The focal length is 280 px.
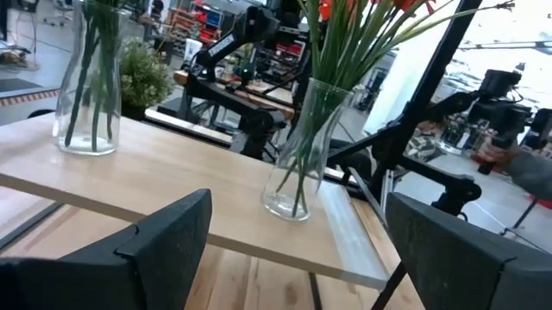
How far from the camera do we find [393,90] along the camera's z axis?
4051 millimetres

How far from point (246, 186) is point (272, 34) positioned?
368 mm

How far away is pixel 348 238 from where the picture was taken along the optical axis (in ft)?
0.984

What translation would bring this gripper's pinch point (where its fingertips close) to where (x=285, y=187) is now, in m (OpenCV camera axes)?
(-0.003, 0.013, 0.188)

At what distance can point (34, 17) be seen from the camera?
12.746 feet

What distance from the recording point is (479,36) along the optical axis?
370.8cm

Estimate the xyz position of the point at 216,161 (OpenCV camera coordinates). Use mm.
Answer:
(-81, 6, 369)

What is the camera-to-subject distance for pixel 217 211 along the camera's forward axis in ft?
0.886

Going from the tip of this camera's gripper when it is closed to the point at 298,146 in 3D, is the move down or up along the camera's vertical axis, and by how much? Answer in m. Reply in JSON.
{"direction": "up", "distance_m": 0.030}

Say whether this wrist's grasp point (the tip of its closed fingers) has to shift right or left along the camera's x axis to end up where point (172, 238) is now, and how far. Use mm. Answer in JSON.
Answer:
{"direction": "left", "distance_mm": 38}

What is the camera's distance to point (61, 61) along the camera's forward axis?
3734 mm

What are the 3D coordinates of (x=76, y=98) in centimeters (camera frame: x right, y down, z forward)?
(-19.4, -5.6, 26.6)

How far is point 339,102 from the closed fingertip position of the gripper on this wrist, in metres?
0.180

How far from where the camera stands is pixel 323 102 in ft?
0.880

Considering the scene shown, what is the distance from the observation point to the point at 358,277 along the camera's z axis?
0.833ft

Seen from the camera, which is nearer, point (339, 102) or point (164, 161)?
point (339, 102)

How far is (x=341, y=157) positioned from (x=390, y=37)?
21.08 inches

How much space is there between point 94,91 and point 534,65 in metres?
4.757

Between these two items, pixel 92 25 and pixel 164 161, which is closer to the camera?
pixel 92 25

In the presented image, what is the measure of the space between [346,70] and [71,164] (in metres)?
0.273

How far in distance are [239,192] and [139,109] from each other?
455mm

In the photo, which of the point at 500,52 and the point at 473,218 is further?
the point at 500,52

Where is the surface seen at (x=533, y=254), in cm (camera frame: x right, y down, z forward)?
(5.6, 2.2, 6.1)

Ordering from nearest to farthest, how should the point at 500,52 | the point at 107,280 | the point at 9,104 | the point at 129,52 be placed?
the point at 107,280, the point at 129,52, the point at 9,104, the point at 500,52

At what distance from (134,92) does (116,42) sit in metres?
0.371

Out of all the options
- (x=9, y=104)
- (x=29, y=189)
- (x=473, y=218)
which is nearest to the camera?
(x=29, y=189)

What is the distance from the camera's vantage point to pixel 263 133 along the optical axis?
2.419 feet
